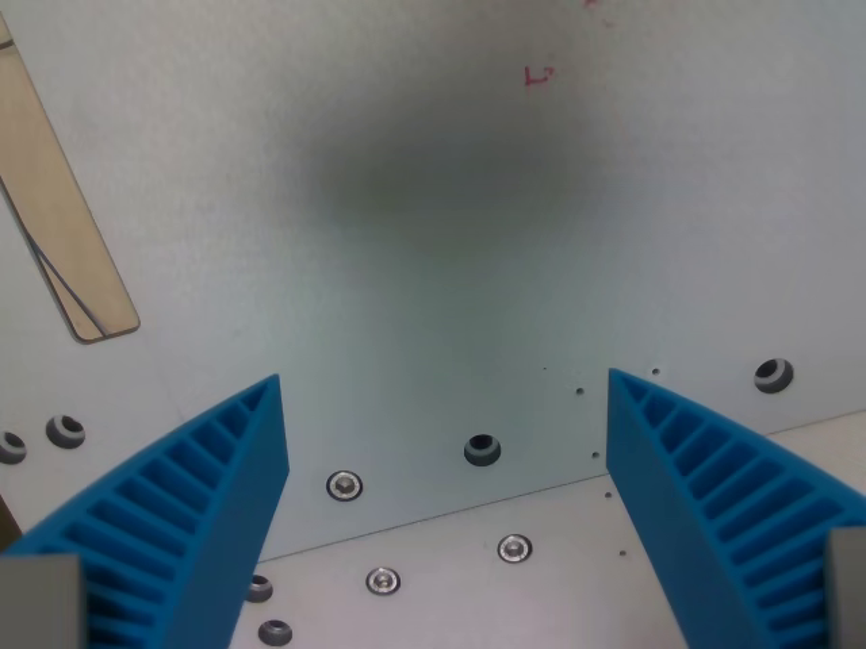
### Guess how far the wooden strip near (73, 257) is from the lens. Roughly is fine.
35 centimetres

